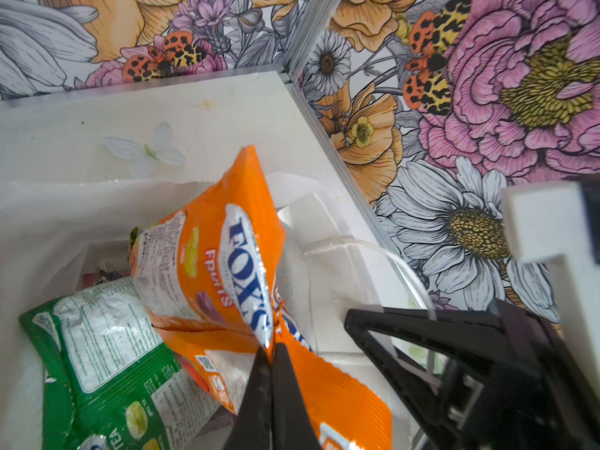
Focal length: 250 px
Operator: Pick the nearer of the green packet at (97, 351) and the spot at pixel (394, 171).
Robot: The green packet at (97, 351)
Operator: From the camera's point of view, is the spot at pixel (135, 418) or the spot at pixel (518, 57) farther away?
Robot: The spot at pixel (518, 57)
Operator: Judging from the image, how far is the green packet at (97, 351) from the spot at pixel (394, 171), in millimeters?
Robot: ~562 mm
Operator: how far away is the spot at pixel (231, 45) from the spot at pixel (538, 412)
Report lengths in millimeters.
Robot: ~600 mm
